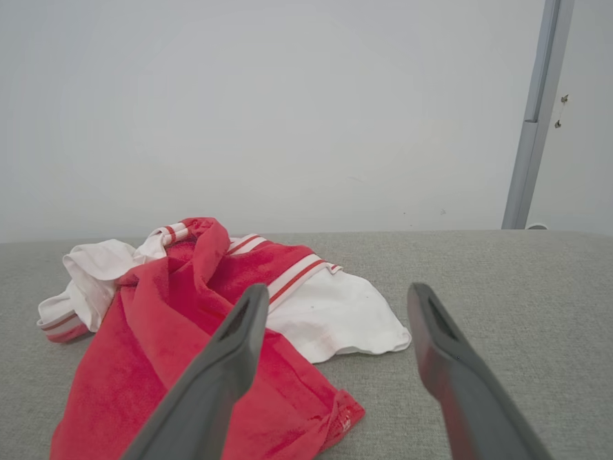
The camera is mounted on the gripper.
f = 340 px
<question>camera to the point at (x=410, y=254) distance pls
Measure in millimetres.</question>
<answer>363 millimetres</answer>
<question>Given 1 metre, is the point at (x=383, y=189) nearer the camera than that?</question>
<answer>Yes</answer>
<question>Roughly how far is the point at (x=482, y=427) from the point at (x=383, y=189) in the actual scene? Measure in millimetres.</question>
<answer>523 millimetres</answer>
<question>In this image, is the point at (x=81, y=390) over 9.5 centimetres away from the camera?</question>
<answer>Yes</answer>
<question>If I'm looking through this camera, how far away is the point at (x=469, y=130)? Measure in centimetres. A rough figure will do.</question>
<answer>51 centimetres</answer>
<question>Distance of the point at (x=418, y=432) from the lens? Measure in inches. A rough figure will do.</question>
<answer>7 inches</answer>
